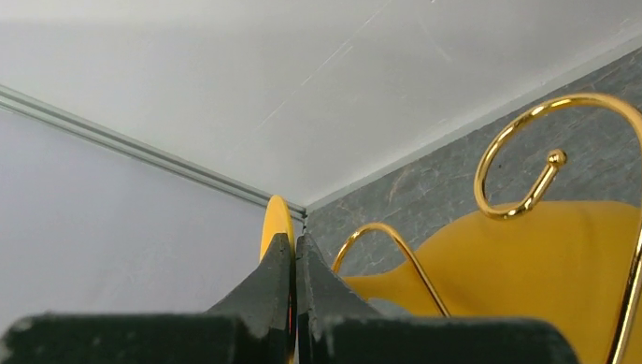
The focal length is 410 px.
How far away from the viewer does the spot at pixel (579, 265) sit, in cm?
The depth is 16.6 centimetres.
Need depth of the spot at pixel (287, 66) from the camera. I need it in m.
Its depth is about 0.606 metres.
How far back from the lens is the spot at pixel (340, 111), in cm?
It's 68.2 centimetres away.
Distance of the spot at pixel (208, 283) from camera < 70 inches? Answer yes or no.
yes
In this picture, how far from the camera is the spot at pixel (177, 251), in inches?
The camera is 32.5 inches from the spot at pixel (177, 251).
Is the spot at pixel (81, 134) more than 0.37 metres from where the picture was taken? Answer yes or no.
yes
